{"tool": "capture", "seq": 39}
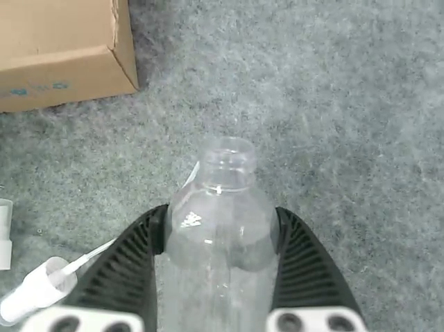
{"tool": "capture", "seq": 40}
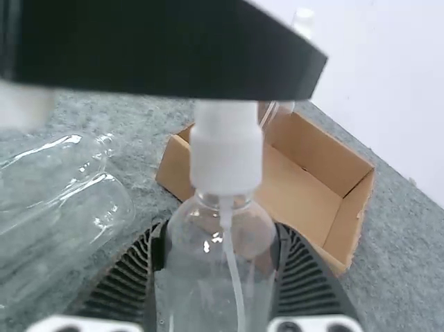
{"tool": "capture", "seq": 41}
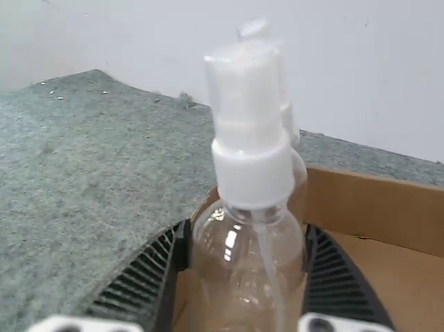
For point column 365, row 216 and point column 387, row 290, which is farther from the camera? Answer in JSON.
{"value": "point column 365, row 216"}

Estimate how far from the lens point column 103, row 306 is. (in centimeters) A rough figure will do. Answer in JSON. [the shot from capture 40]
{"value_cm": 8}

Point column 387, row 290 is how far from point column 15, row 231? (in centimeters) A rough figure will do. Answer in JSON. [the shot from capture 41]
{"value_cm": 27}

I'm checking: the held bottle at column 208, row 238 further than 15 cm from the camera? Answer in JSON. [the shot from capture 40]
{"value": false}

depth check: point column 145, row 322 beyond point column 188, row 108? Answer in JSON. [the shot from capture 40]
{"value": false}

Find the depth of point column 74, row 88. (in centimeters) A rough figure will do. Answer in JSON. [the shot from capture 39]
{"value_cm": 20}

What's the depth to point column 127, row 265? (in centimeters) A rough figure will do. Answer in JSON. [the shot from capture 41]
{"value_cm": 9}

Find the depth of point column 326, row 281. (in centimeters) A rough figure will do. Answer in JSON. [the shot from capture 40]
{"value_cm": 9}

